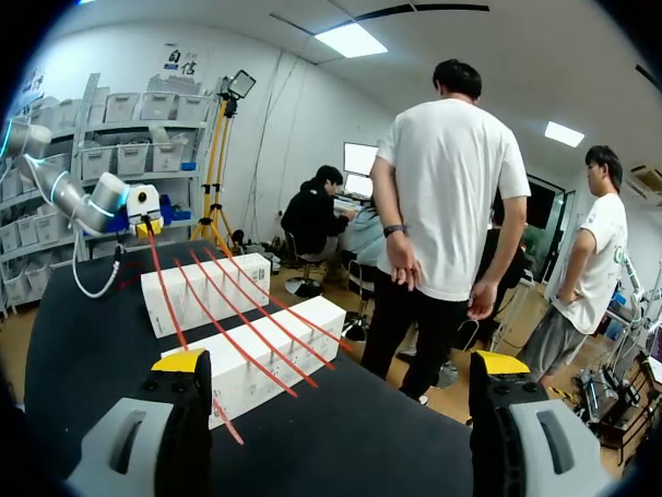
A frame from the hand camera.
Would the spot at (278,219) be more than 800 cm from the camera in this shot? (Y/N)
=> N.
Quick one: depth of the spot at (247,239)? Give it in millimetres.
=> 2845 mm.
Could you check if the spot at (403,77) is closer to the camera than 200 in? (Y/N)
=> Y.
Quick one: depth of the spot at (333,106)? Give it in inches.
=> 119.2 in.
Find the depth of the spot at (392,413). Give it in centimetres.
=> 28.6 cm.
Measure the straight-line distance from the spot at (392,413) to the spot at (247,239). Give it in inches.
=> 111.8 in.
